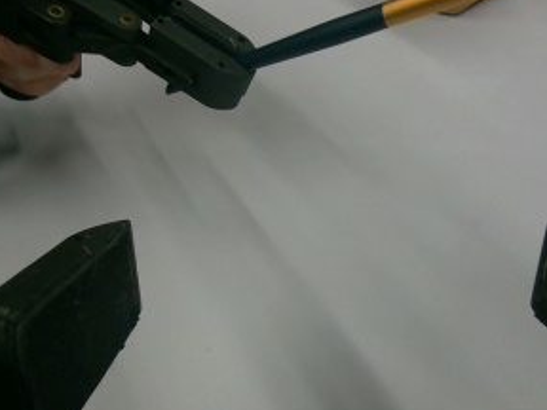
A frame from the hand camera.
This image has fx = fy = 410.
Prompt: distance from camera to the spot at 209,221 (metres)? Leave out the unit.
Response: 0.212

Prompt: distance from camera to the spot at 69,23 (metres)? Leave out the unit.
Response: 0.148

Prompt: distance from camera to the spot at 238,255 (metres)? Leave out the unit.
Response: 0.198

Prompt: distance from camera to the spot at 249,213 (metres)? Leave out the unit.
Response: 0.209

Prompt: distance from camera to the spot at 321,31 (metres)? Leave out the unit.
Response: 0.134

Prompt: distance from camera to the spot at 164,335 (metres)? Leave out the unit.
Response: 0.184

